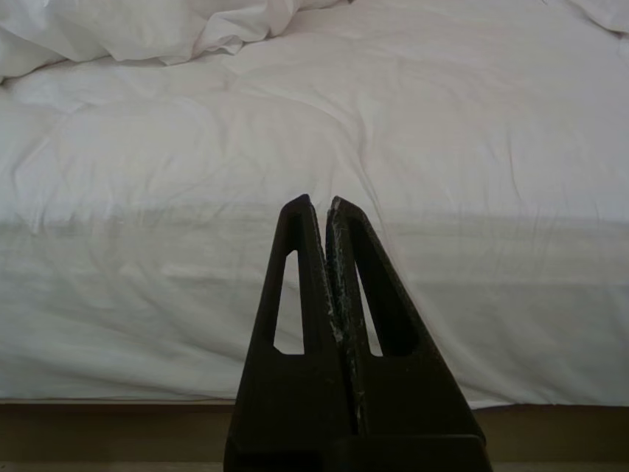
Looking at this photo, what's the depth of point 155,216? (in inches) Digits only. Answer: 15.4
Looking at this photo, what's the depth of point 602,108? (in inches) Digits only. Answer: 19.4
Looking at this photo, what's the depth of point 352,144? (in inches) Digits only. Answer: 16.7
